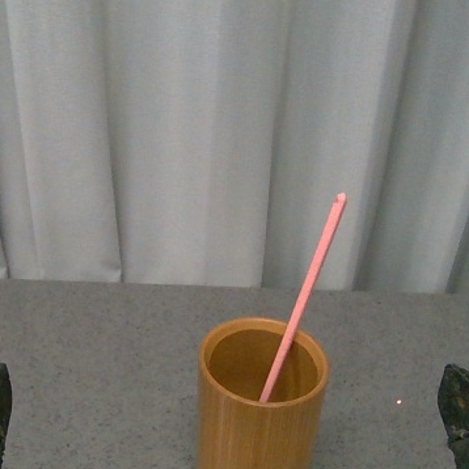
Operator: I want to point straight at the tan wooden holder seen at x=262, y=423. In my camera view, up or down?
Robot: Down.
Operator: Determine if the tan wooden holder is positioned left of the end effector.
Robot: No.
